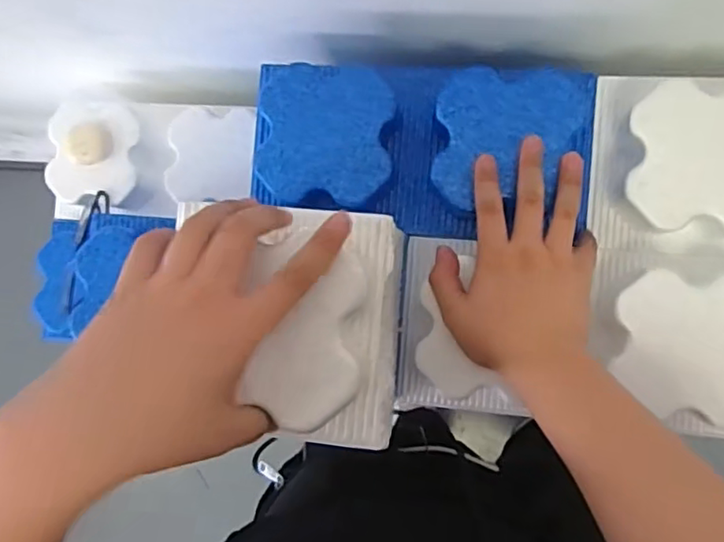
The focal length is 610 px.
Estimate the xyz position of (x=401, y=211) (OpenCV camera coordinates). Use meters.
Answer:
(0.036, -0.054, 0.561)

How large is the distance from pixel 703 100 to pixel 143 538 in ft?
4.961

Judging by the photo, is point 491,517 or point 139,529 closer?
point 491,517

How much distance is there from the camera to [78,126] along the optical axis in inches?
27.15

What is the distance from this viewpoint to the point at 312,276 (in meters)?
0.325

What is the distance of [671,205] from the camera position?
1.612ft

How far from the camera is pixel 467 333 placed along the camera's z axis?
0.477m

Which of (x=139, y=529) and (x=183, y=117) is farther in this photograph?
(x=139, y=529)

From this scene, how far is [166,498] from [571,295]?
1.365 meters

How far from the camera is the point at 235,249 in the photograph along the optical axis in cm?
32.4

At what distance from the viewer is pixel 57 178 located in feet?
2.362

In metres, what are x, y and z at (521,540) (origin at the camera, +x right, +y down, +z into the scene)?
(0.140, 0.238, 0.549)

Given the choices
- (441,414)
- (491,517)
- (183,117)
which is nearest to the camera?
(491,517)

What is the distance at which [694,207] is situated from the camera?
1.612 ft

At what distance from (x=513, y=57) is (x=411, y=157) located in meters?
0.144

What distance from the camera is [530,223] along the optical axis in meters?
0.474

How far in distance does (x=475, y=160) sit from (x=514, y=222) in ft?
0.200

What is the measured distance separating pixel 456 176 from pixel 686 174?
176 millimetres

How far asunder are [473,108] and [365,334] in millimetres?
223

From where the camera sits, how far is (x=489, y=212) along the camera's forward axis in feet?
1.568

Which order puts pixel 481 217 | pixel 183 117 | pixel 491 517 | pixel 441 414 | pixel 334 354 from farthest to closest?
pixel 441 414 → pixel 183 117 → pixel 491 517 → pixel 481 217 → pixel 334 354

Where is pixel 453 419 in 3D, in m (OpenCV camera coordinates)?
(0.218, 0.356, 1.478)

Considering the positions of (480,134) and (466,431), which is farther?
(466,431)
